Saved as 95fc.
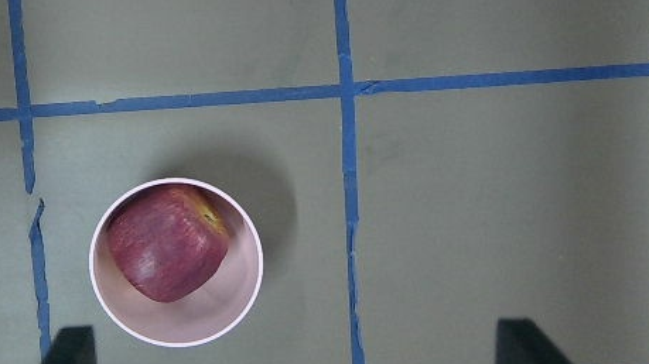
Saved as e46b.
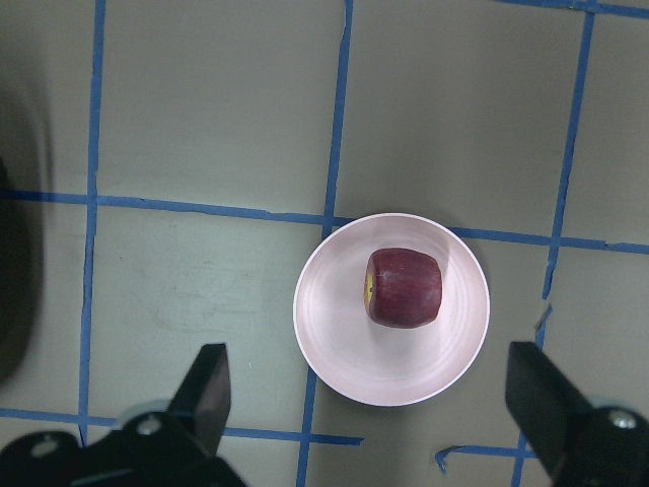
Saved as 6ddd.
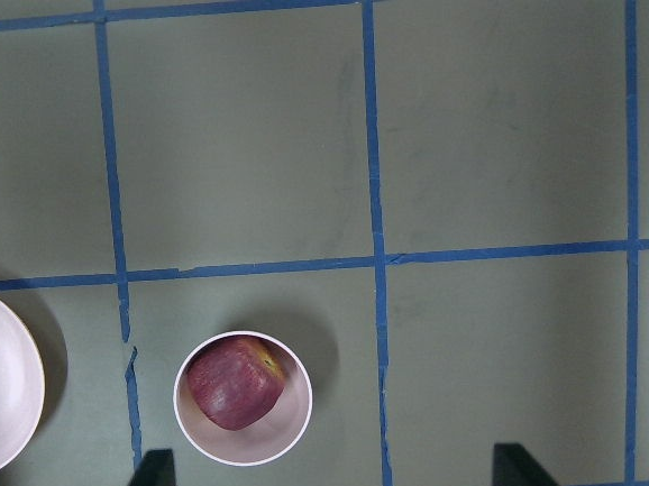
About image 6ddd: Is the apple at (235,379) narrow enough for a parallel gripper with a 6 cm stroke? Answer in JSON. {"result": false}
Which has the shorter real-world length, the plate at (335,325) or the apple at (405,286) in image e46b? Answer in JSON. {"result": "apple"}
